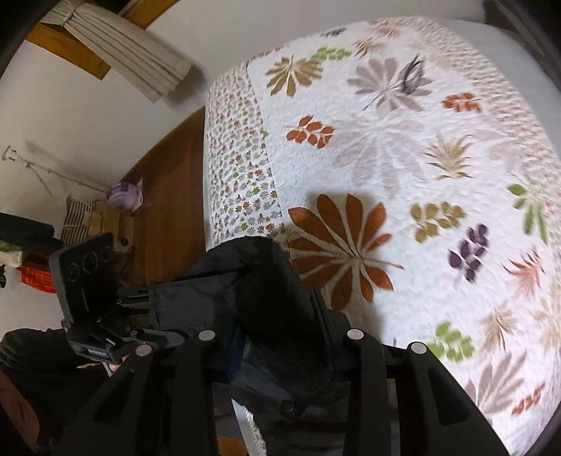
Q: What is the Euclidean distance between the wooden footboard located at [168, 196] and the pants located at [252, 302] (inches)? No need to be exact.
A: ~56 inches.
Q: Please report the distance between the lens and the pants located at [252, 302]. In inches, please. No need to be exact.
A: ~4 inches.
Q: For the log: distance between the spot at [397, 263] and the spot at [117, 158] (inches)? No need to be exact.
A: ~71 inches.
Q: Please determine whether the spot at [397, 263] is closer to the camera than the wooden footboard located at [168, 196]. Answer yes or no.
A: Yes.
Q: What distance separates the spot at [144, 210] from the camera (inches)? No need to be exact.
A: ~55 inches.
